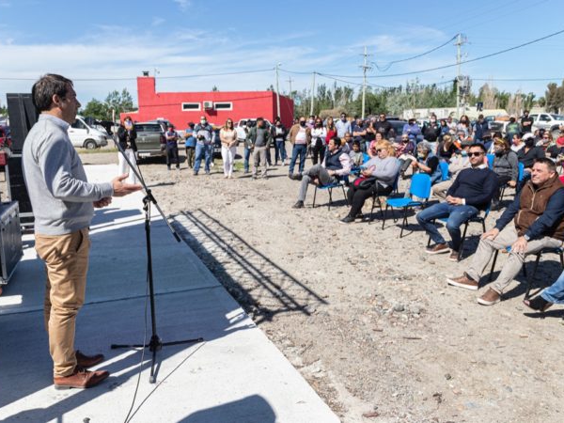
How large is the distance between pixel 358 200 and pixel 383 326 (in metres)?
4.38

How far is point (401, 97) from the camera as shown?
253 feet

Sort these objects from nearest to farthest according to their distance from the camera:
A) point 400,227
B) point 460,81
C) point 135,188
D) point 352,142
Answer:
point 135,188, point 400,227, point 352,142, point 460,81

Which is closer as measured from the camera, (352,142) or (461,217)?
(461,217)

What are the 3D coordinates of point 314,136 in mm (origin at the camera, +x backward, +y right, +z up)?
(-15277, 1028, 2394)

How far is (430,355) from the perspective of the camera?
3.97 metres

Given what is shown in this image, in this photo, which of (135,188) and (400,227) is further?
(400,227)

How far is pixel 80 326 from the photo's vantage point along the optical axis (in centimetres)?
420

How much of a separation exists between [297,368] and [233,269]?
102 inches

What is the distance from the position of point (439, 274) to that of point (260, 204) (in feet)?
16.9

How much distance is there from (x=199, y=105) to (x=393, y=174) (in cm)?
3459

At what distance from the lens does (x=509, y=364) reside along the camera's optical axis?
152 inches

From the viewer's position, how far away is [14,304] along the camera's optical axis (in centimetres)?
471

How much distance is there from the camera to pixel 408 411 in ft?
10.5

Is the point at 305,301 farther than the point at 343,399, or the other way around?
the point at 305,301

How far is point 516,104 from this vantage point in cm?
7933

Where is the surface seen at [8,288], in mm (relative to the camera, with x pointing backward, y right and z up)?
(-5138, -3040, -853)

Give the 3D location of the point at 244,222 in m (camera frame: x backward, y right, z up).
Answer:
(-8.77, -0.69, -0.20)

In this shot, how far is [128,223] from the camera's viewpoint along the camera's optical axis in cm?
825

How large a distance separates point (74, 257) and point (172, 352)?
1.24 metres

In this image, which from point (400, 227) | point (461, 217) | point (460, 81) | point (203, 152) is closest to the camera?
point (461, 217)

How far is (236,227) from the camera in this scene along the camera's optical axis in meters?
8.43

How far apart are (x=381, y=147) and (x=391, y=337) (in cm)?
507
